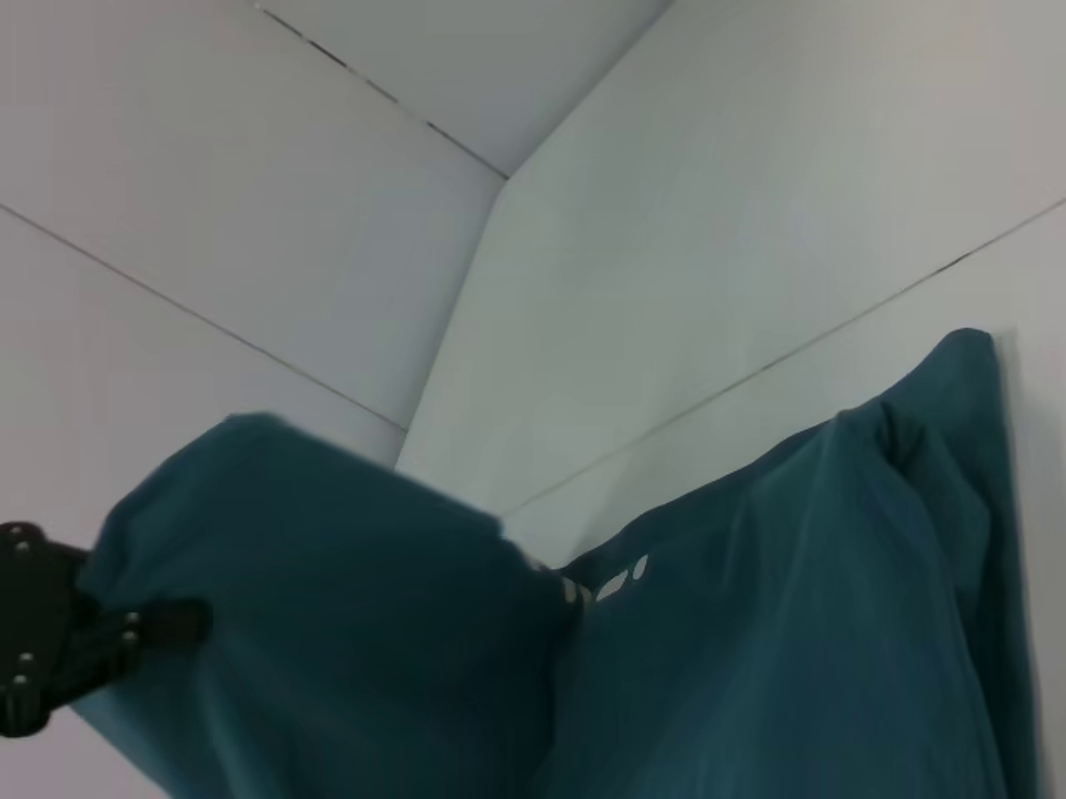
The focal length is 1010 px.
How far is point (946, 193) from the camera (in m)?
0.463
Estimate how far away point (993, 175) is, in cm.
44.2
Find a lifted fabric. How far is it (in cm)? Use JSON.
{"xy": [335, 633], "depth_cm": 45.3}
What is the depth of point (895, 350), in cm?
43.6
